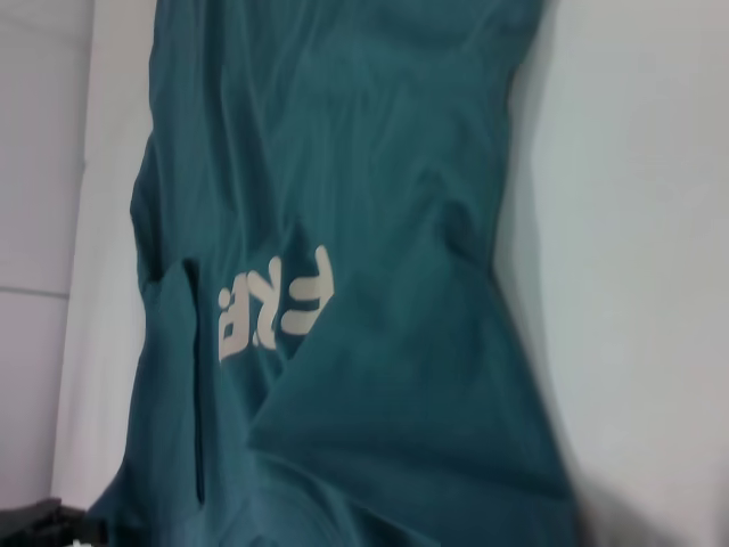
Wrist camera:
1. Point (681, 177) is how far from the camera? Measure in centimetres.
Somewhere near 21.2 cm.
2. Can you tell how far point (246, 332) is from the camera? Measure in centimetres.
Maybe 43.7 cm.
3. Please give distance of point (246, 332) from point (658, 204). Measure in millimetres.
The distance is about 283 mm.
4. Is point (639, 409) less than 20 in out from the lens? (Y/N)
Y
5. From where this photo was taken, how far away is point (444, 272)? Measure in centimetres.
Looks like 27.8 cm.
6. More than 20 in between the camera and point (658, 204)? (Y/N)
N
